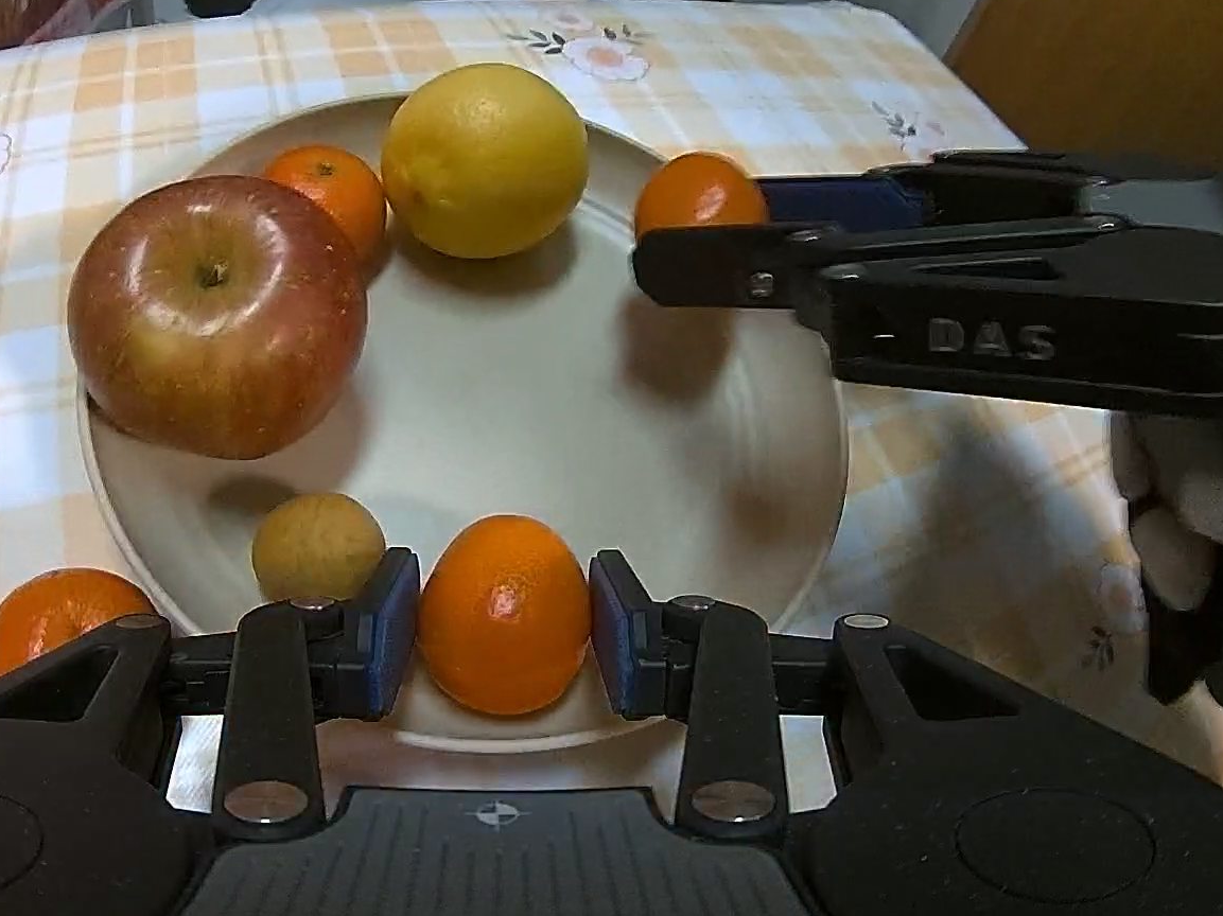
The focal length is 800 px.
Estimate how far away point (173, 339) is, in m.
0.143
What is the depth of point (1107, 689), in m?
0.192
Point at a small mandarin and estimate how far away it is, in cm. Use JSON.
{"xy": [506, 602], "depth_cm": 13.8}
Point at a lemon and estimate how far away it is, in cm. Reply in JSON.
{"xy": [485, 157], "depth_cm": 19.7}
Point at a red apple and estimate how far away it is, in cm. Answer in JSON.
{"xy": [220, 316], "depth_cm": 14.6}
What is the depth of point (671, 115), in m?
0.312
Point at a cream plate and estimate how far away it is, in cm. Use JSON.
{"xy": [782, 470], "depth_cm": 20.2}
